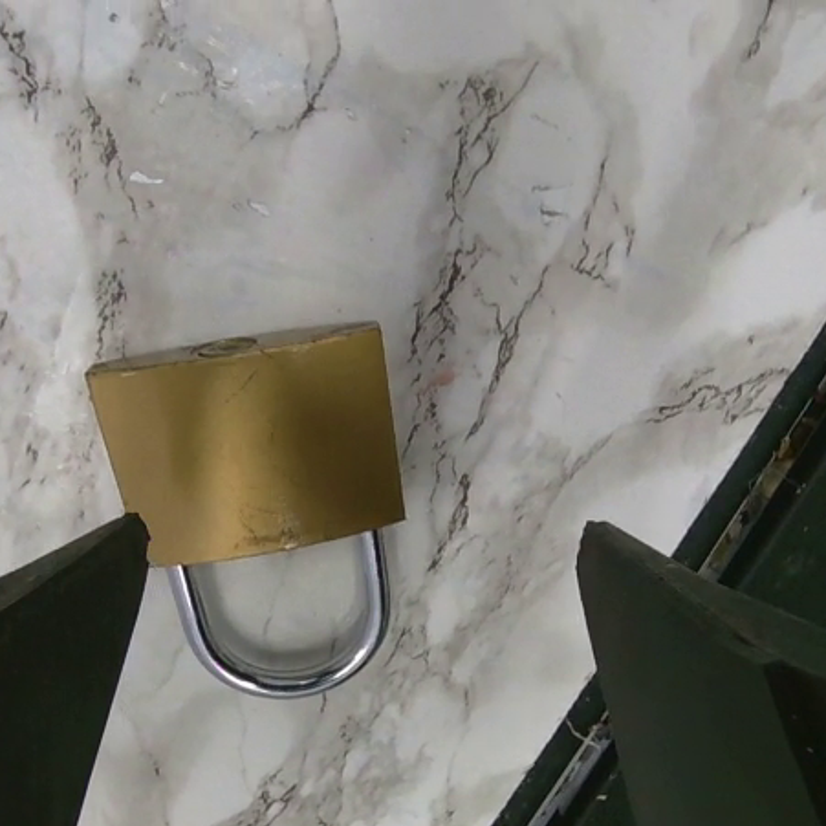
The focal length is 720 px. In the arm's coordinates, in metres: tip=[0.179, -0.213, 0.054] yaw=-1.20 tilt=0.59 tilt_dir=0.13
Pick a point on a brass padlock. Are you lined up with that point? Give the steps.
Brass padlock: pixel (251, 444)
Spot straight below the gripper: (350, 496)
Error right in the picture ≈ -0.023 m
Error up in the picture ≈ 0.015 m
Picture right, in the arm's axes = (cos(yaw), sin(yaw)) = (cos(-1.20), sin(-1.20)) = (0.362, -0.932)
Picture up, in the arm's axes = (-sin(yaw), cos(yaw)) = (0.932, 0.362)
Move = error right · picture right + error up · picture up = -0.023 · (0.362, -0.932) + 0.015 · (0.932, 0.362) = (0.006, 0.027) m
New position = tip + move = (0.179, -0.213) + (0.006, 0.027) = (0.185, -0.186) m
Length of the move = √(0.006² + 0.027²) = 0.028 m
Lined up (within 0.02 m)? 0.028 ≥ 0.02, so no
